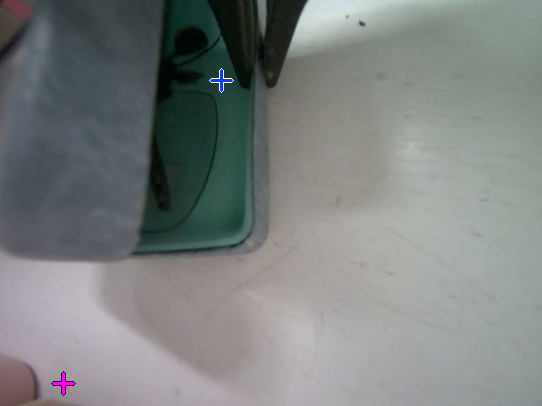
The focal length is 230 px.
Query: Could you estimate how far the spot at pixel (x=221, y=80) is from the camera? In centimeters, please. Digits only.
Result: 9.5
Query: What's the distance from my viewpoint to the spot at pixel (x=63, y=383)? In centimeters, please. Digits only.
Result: 8.5
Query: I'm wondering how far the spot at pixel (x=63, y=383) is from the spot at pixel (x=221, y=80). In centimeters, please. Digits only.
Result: 13.3
